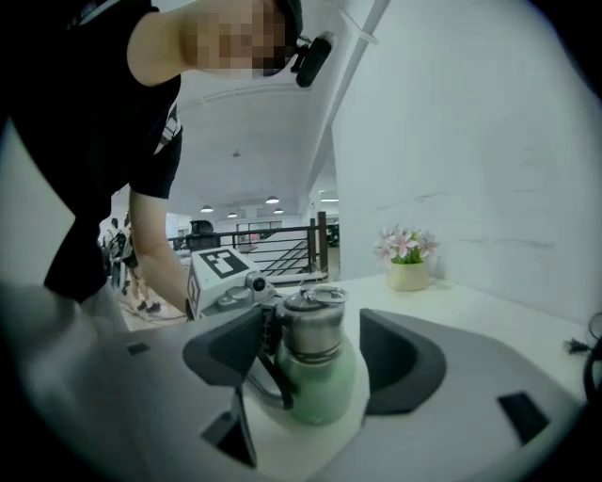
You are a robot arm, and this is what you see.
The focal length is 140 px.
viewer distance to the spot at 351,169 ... 103.5 centimeters
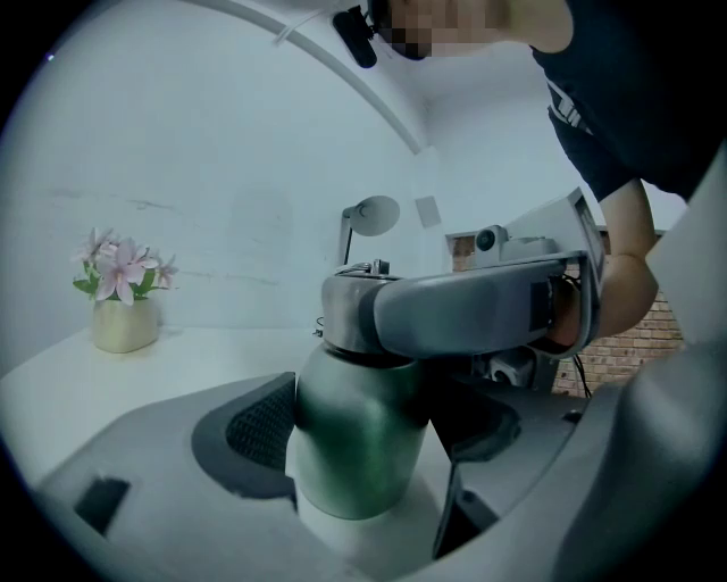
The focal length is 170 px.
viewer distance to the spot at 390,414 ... 7.0 centimeters
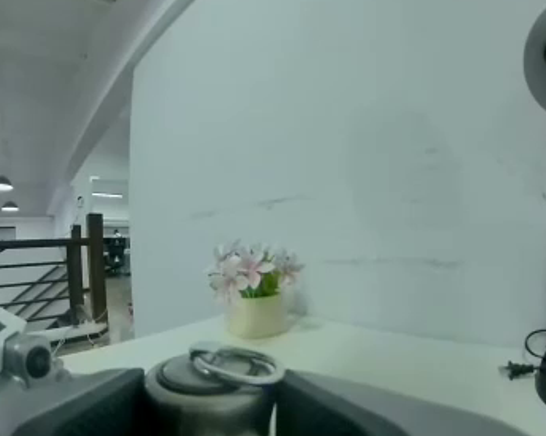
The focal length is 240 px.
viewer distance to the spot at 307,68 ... 59.1 centimeters
